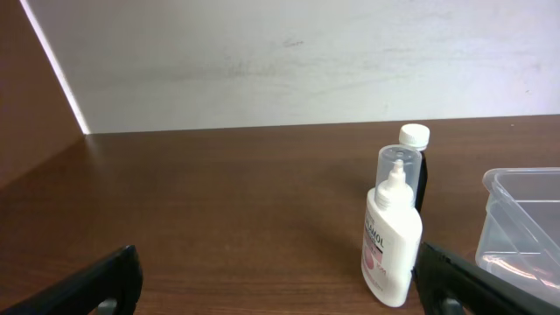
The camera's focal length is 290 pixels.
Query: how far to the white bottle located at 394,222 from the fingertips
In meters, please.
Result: Close to 0.149 m.
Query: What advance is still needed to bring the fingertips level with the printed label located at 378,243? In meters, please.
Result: Around 0.107 m forward.
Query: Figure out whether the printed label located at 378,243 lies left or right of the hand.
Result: right
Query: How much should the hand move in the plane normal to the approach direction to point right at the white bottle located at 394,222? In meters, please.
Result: The gripper should go 0.087 m right and 0.067 m down.
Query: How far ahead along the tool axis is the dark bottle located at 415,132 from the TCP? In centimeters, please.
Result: Around 21.5 cm forward.
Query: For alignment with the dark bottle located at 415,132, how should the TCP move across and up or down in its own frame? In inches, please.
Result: To center the dark bottle located at 415,132 on the tool axis, the gripper moves 5.7 in right and 1.5 in down.
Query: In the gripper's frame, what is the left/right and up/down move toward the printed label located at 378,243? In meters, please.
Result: Shift 0.080 m right and 0.093 m down.
